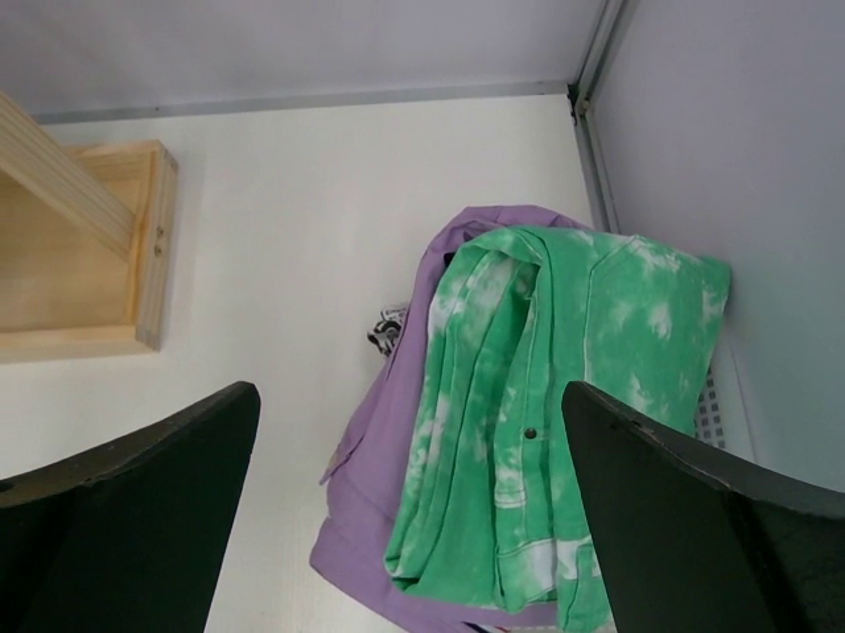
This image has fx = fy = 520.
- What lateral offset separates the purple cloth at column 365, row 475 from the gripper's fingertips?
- It comes to 3.7 cm to the left.
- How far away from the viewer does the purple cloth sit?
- The depth is 36.9 cm.
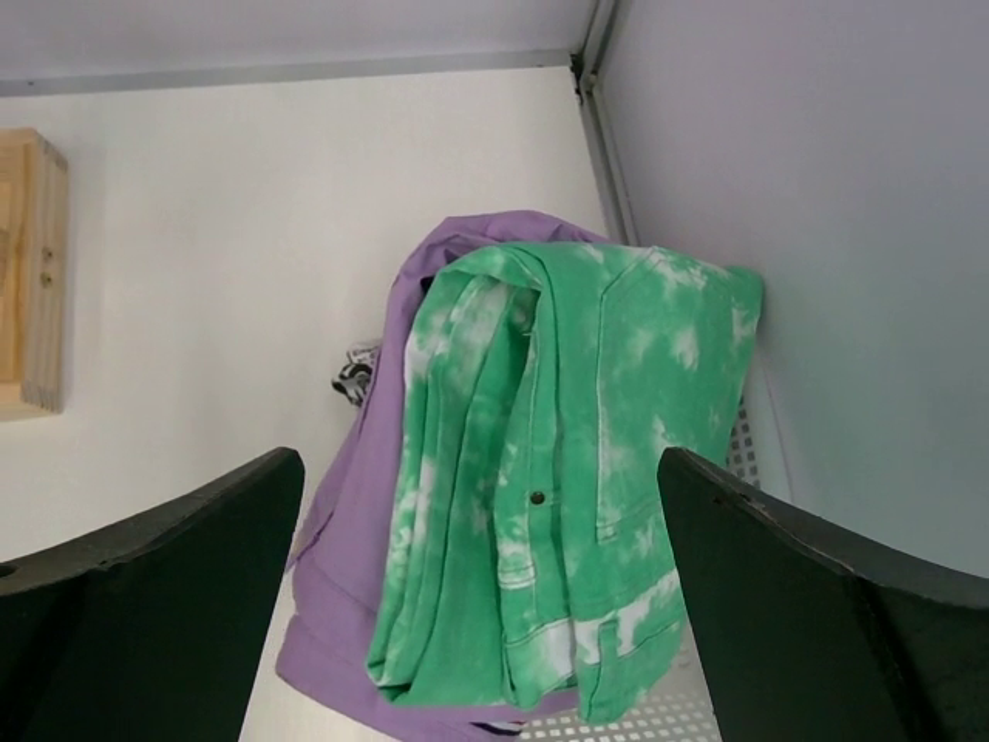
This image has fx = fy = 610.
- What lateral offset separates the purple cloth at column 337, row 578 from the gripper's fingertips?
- It comes to 8.6 cm to the left.
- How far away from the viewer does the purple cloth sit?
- The depth is 34.6 cm.
